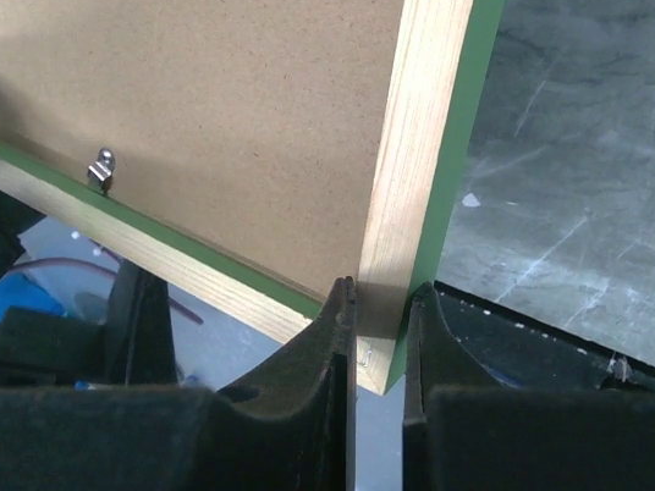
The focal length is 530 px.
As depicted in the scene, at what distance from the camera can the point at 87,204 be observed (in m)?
0.206

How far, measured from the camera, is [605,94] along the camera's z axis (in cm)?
18.7

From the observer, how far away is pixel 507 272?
0.284m

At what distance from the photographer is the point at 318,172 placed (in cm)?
15.2

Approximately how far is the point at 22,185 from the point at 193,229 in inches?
3.14

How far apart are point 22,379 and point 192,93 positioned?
134 mm

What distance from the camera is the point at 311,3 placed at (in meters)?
0.133

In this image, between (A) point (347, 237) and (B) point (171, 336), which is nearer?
(A) point (347, 237)

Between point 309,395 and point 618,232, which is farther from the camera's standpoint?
point 618,232

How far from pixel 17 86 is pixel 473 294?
0.244 meters

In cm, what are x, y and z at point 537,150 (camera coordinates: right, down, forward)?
(9.2, -4.2, 22.2)

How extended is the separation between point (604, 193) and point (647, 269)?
4.6 centimetres

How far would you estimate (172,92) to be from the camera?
17.5 centimetres

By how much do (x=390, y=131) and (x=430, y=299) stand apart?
0.039 metres

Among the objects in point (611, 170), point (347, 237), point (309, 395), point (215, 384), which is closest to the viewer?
point (309, 395)

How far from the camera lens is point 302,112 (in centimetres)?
14.8

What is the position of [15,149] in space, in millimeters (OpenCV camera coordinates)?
(-124, -39, 232)

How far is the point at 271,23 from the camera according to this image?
0.142 metres

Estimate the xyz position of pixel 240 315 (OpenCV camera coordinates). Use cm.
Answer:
(-2.8, 2.3, 18.0)

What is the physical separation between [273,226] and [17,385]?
0.128 metres

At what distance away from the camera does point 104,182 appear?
206 mm

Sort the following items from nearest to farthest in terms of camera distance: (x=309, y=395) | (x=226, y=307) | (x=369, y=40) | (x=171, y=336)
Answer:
(x=309, y=395)
(x=369, y=40)
(x=226, y=307)
(x=171, y=336)

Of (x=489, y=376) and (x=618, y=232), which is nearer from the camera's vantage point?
(x=489, y=376)
